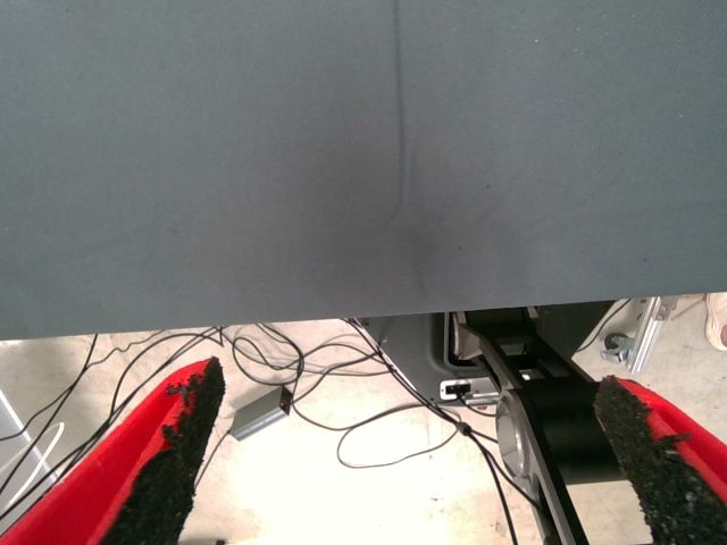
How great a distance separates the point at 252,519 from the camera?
163.8 centimetres

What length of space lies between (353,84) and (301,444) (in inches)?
56.32

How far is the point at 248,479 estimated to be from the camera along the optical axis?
1.53 metres

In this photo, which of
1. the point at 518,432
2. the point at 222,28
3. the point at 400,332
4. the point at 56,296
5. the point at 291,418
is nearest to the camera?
the point at 222,28

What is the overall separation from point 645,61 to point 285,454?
1.51 m

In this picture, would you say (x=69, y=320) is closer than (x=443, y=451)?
Yes

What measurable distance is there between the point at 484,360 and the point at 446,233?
61.2cm

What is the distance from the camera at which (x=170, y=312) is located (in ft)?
0.85

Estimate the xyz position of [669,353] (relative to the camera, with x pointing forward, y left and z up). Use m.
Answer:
(1.298, -0.887, -0.228)

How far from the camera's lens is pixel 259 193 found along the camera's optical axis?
230mm

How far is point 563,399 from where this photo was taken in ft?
1.80

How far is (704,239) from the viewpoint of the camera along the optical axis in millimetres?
257

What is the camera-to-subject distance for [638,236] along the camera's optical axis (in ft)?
0.83

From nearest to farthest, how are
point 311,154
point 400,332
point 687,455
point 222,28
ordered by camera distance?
1. point 687,455
2. point 222,28
3. point 311,154
4. point 400,332

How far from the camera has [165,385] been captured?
8.0cm

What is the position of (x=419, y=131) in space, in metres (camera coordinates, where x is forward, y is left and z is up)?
(0.219, -0.024, 0.072)

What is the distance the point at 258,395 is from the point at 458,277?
1222mm

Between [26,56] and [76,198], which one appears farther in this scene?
[76,198]

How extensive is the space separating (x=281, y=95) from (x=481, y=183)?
0.11 metres

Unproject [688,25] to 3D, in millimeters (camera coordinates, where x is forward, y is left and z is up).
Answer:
(203, -147, 117)

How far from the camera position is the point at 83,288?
0.821 ft

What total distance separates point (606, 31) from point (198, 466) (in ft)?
0.78
